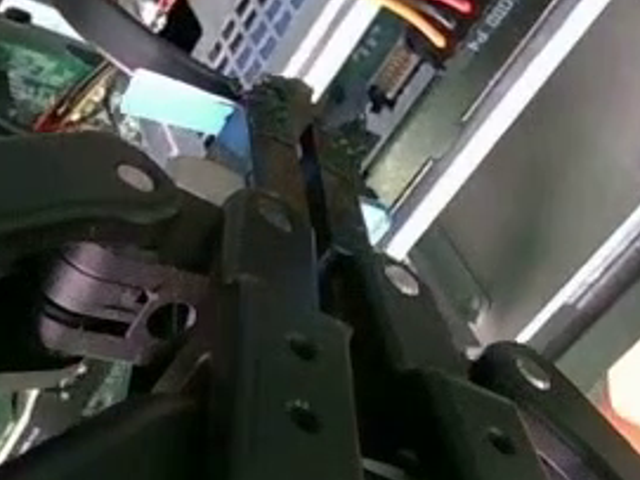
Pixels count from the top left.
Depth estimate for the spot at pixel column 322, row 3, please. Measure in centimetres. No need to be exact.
Roughly 19 centimetres.
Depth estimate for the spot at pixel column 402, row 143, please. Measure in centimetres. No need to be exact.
Roughly 19 centimetres.
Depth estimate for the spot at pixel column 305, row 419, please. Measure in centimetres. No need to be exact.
Roughly 8 centimetres.
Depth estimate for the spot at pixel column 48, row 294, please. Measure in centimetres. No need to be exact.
Roughly 10 centimetres.
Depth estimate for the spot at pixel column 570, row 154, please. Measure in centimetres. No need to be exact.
Roughly 26 centimetres.
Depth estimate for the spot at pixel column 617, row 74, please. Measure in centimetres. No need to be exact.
Roughly 25 centimetres.
